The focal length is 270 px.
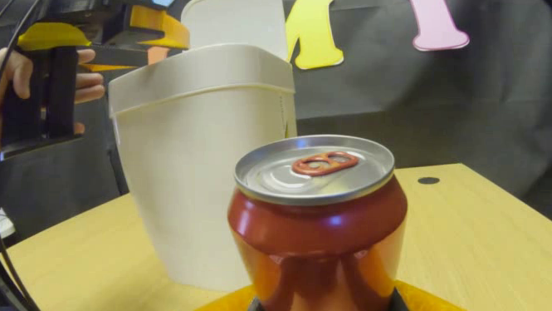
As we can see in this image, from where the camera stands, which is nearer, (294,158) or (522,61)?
(294,158)

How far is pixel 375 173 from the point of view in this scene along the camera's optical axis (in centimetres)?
7.7

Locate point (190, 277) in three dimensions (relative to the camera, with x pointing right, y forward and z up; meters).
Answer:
(-0.120, 0.299, -0.175)

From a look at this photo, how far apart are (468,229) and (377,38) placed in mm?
606

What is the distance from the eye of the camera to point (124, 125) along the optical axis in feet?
0.87

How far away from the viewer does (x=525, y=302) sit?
12.3cm

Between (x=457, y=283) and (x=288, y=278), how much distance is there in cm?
24.7

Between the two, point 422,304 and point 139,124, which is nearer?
point 422,304

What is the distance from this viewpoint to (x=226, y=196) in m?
0.26

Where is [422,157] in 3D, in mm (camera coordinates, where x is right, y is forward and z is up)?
(405, 655, -4)

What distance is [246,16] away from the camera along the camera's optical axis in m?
0.38

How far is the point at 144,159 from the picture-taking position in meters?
0.27

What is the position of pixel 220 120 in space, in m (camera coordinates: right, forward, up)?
(-0.052, 0.237, 0.036)

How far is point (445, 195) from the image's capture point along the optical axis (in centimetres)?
43.7

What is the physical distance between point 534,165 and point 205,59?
0.85 metres

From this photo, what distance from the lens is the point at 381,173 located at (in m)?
0.08

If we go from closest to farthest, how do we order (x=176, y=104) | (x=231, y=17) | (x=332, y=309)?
(x=332, y=309)
(x=176, y=104)
(x=231, y=17)

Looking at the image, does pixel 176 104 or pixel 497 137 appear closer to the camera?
pixel 176 104

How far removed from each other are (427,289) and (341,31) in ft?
2.44

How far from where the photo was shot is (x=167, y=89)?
0.24m

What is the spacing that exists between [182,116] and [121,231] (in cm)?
46.4

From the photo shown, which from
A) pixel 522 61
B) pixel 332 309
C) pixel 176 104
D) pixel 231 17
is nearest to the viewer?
pixel 332 309

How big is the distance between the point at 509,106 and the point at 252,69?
702 millimetres
